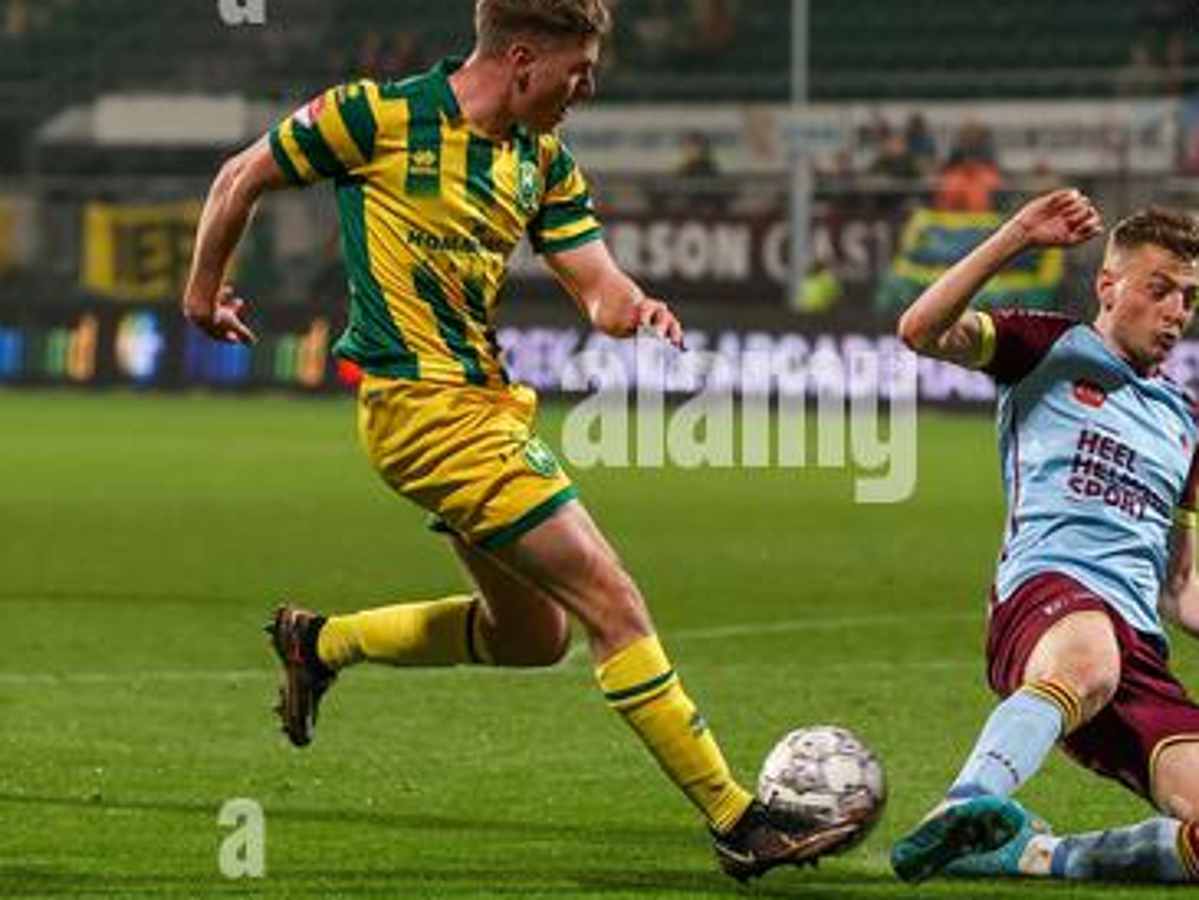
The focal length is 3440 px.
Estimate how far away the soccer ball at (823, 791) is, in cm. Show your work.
Edges: (769, 751), (881, 816)
Physical span ≈ 29.6 cm
Apparent span = √((881 − 769)² + (816 − 751)²) = 129 px
Depth = focal length × physical span / apparent span = 3440 × 29.6 / 129 = 789.3 cm
